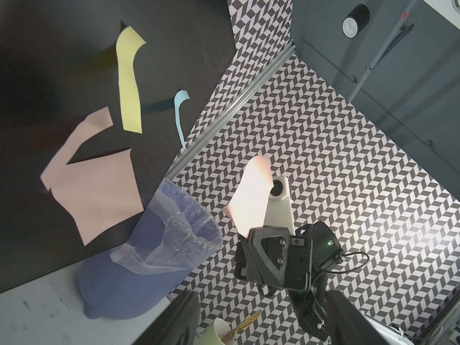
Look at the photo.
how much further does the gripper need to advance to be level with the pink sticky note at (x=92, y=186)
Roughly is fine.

11 cm

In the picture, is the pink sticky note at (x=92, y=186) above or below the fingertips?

above

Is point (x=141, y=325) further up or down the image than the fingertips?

down

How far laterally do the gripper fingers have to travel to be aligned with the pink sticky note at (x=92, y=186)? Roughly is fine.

15 cm to the left

